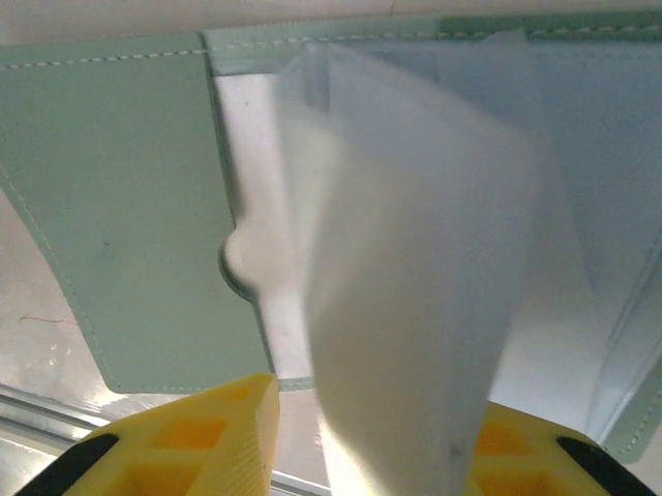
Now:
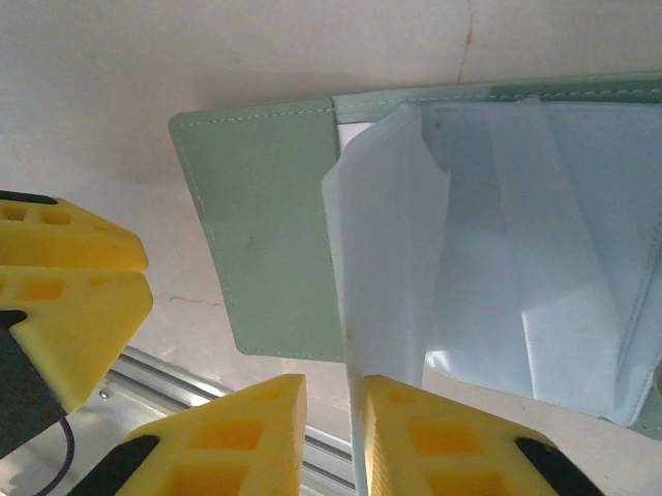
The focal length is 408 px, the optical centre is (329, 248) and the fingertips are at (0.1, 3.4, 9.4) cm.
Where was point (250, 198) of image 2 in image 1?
[97, 186]
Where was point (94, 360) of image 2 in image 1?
out of view
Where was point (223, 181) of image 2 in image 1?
[52, 161]
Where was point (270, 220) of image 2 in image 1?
[130, 216]
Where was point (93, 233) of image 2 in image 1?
out of view
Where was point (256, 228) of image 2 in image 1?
[110, 231]
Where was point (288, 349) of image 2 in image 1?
[175, 384]
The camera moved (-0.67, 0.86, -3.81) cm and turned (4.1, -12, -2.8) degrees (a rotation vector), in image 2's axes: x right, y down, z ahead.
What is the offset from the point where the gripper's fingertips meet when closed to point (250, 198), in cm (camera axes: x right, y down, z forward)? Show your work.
Match in image 1: (97, 186)
Lens distortion: small
Corrected for the turn = (97, 186) rotated by (-4.1, 12, 2.8) degrees = (203, 212)
Disparity in x = 203 − 250 = -47 px
Pixels from centre = 203 − 329 = -126 px
Depth = (focal length × move right − pixels from centre × move ahead) ÷ disparity = (408 × (-0.67) − (-126) × (-3.81)) ÷ (-47) = (-273.36 − 480.06) ÷ (-47) = -753.42 ÷ (-47) = 16.0 cm
Right of the camera = (x − centre x) × depth ÷ focal length = (250 − 329) × 16.0 ÷ 408 = -3.1 cm
Down from the camera = (y − centre y) × depth ÷ focal length = (198 − 248) × 16.0 ÷ 408 = -2.0 cm
From the fingertips = (right, down, depth) − fingertips = (-3.1, -2.0, 16.0) − (0.1, 3.4, 9.4) = (-3.2, -5.4, 6.6) cm
Would closing now pinch that exact spot? no
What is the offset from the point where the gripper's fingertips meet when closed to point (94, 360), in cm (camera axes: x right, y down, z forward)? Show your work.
Match in image 1: out of view, so can't triangulate
Depth by eye ≈ 11.6 cm
Right of the camera = (x − centre x) × depth ÷ focal length = (94 − 329) × 11.6 ÷ 408 = -6.7 cm
Down from the camera = (y − centre y) × depth ÷ focal length = (360 − 248) × 11.6 ÷ 408 = 3.2 cm
From the fingertips = (right, down, depth) − fingertips = (-6.7, 3.2, 11.6) − (0.1, 3.4, 9.4) = (-6.8, -0.2, 2.2) cm
Would closing now pinch that exact spot? no
